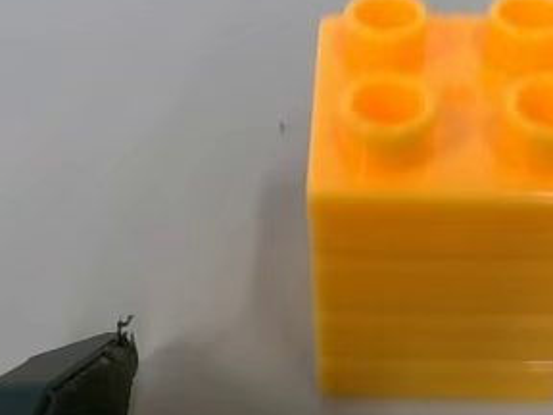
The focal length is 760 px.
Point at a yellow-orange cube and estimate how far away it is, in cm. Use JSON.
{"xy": [471, 196], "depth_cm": 7.4}
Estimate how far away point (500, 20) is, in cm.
8.3
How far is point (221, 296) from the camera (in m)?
0.110
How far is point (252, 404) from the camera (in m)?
0.100
